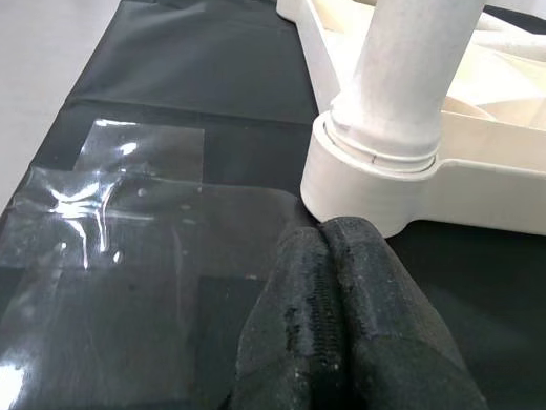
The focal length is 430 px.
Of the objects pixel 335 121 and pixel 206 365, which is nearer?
pixel 206 365

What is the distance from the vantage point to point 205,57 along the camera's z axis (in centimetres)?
33.3

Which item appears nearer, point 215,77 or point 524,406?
point 524,406

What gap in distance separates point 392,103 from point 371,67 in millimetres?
16

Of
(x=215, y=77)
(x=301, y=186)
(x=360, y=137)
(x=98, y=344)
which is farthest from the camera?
(x=215, y=77)

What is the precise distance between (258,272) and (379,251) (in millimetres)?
103

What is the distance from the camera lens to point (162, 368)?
0.446 feet

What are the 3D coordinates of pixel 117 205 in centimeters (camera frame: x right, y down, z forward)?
(-6.9, 0.0, 19.1)

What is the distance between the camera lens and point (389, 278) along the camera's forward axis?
6.8 cm

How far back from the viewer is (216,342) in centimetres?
14.7

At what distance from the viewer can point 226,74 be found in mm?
318

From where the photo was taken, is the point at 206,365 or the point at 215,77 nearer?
the point at 206,365

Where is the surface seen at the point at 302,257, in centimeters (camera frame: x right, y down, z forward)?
(0.5, 0.9, 7.5)

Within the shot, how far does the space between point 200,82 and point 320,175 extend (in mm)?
154

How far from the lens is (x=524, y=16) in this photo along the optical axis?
2.497ft

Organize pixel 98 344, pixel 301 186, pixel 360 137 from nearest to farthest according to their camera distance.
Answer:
pixel 98 344
pixel 360 137
pixel 301 186

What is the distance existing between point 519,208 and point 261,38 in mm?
278

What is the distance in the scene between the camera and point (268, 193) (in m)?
0.214

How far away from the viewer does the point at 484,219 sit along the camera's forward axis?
203 mm

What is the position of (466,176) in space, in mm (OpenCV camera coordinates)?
(87, -13, 181)

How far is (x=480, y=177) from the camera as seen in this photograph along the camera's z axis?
0.597ft

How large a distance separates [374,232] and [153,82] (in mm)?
245

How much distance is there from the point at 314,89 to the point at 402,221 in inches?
6.12
